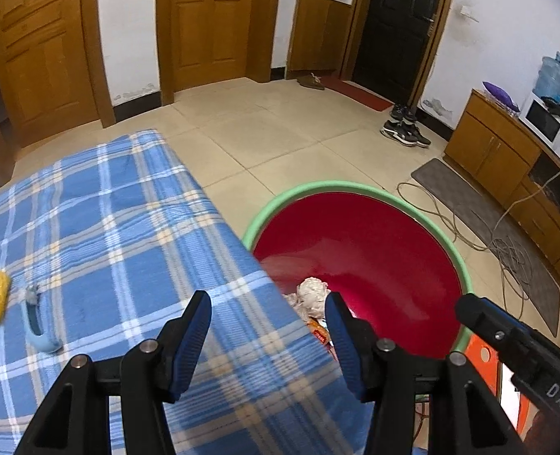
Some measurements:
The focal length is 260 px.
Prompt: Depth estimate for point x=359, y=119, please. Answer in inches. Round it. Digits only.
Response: 67

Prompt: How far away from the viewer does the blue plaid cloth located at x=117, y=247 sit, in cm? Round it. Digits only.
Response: 18

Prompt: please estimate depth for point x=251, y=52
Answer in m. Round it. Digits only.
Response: 1.83

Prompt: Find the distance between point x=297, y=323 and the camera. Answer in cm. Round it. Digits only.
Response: 17

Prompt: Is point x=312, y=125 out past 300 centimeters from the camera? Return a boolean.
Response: False

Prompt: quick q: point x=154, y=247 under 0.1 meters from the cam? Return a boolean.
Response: False

